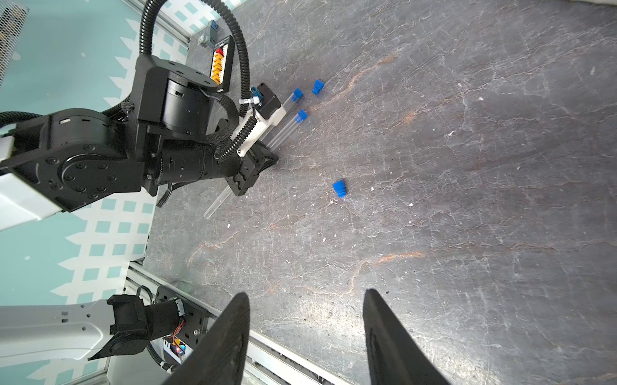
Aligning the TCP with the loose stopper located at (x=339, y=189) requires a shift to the right.
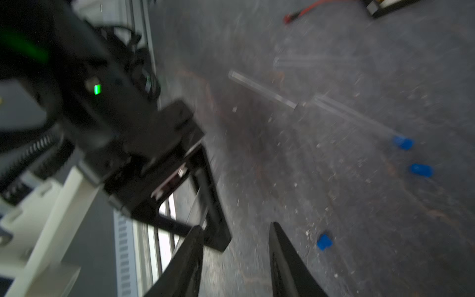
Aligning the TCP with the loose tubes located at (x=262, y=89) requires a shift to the right.
